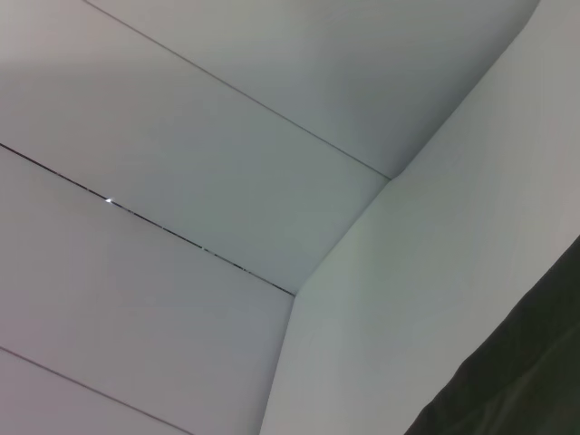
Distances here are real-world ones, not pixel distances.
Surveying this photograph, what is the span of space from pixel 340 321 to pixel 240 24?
51.7 centimetres

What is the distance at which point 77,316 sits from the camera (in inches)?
40.08

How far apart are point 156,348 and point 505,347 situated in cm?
73.2

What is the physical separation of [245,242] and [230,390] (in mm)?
305

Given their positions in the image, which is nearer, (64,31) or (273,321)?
(64,31)

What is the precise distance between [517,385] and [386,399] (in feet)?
0.717

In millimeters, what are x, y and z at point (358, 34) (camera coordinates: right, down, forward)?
(100, -295, 883)

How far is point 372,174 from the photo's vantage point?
1.043 metres

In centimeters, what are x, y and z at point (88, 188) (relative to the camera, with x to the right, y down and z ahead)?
(-43.2, -6.5, 115.3)

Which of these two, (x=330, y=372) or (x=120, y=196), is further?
(x=120, y=196)

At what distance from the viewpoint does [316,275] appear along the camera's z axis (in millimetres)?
1188

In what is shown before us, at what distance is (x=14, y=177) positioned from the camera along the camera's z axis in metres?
1.119

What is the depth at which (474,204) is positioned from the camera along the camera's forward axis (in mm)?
678

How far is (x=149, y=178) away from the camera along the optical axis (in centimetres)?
111.8

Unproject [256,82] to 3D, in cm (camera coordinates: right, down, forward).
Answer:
(-6.9, -23.9, 95.8)

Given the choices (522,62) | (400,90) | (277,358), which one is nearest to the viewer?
(522,62)

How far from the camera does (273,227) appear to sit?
1152mm

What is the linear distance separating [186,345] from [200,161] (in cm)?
36.2

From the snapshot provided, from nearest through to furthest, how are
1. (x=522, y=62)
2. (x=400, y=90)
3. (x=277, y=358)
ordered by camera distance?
1. (x=522, y=62)
2. (x=400, y=90)
3. (x=277, y=358)

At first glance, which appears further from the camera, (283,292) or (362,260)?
(283,292)

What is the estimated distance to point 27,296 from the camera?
1.000 m

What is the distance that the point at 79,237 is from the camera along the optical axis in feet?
3.630

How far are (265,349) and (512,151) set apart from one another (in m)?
0.689
